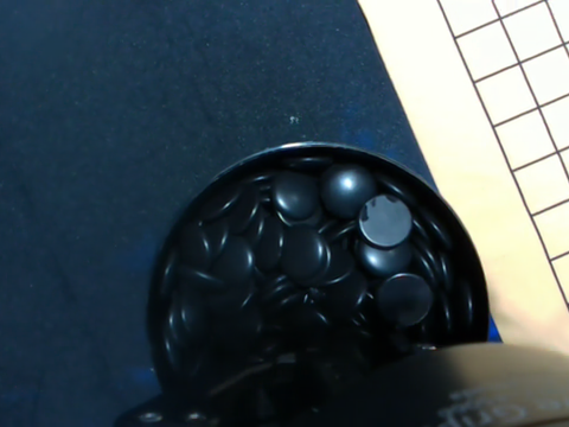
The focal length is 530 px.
Distance (the point at x=525, y=225, the point at x=339, y=173) (mm) = 106
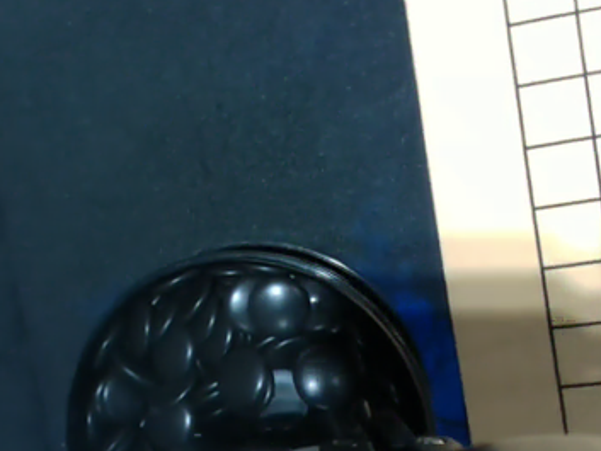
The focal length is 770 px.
Distance (the point at x=326, y=336, the point at x=560, y=361) (mm) = 96
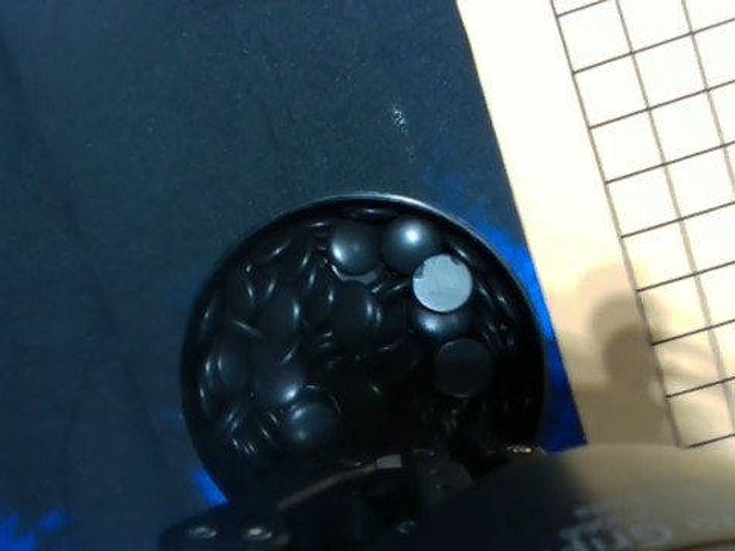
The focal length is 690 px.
Distance (the point at x=427, y=66, the point at x=734, y=403) (mm) = 184
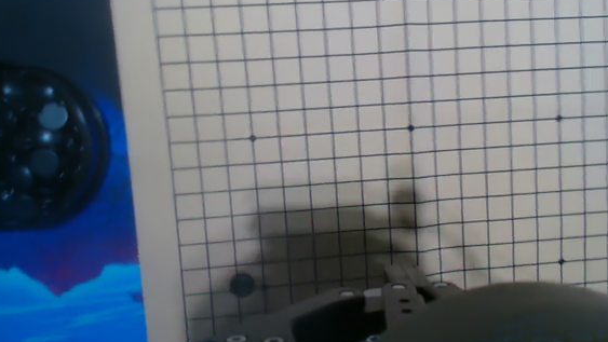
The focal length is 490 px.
Distance (the point at x=293, y=126, the point at x=120, y=104) (mm) = 147
